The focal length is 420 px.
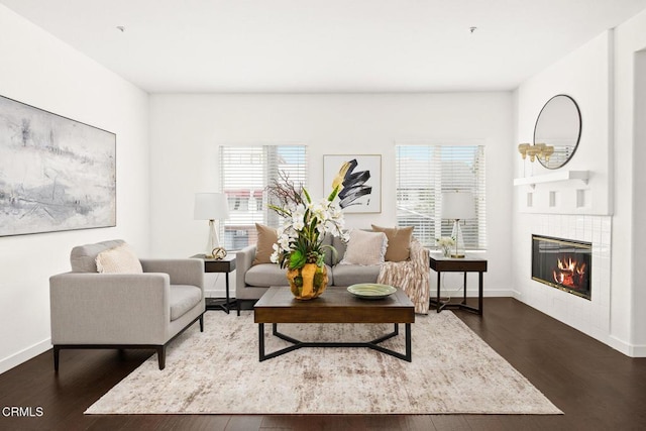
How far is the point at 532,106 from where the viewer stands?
4.93 meters

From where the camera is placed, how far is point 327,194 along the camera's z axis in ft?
18.3

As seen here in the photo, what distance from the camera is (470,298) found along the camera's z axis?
5.45 m

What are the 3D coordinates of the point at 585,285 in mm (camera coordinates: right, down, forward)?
(2498, 662, 3957)

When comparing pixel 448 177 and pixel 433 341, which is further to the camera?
pixel 448 177

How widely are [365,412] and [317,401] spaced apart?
31 centimetres

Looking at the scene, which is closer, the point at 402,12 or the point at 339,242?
the point at 402,12

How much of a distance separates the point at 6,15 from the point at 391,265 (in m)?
3.99

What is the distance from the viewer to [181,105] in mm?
5539

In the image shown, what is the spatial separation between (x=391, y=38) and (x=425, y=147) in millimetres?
2102

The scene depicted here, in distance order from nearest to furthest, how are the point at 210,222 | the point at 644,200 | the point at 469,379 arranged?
1. the point at 469,379
2. the point at 644,200
3. the point at 210,222

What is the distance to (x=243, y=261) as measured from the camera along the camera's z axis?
455 centimetres

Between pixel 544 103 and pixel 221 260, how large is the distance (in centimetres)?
402

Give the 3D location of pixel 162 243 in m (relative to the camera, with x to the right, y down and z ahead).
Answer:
(-2.15, 0.38, 5.56)

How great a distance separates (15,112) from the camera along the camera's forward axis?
3195mm

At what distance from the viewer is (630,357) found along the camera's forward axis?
3307mm

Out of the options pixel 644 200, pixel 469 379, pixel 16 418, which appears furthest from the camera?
pixel 644 200

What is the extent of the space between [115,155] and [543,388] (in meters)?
4.60

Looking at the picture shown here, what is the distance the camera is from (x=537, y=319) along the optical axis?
14.5ft

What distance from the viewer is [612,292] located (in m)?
3.60

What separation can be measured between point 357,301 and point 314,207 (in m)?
0.80

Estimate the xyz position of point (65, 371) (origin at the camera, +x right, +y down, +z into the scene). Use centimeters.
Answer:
(-188, 114, 303)
